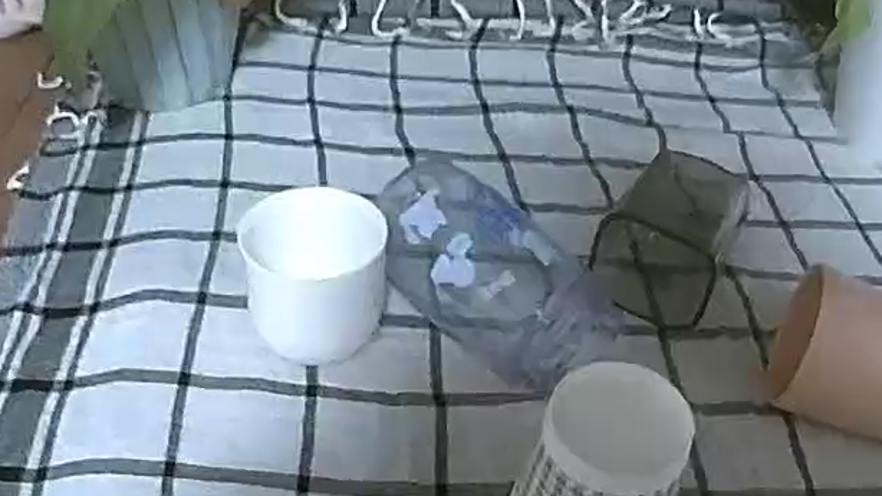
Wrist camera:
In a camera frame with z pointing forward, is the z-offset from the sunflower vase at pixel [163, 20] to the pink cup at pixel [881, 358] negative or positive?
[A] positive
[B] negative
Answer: B
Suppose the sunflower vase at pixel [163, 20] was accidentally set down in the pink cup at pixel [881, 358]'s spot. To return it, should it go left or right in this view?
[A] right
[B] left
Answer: B
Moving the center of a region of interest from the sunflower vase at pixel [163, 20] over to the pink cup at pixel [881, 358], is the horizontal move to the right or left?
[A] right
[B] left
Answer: A
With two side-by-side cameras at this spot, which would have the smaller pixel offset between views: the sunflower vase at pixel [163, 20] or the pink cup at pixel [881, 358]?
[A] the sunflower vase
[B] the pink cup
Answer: A
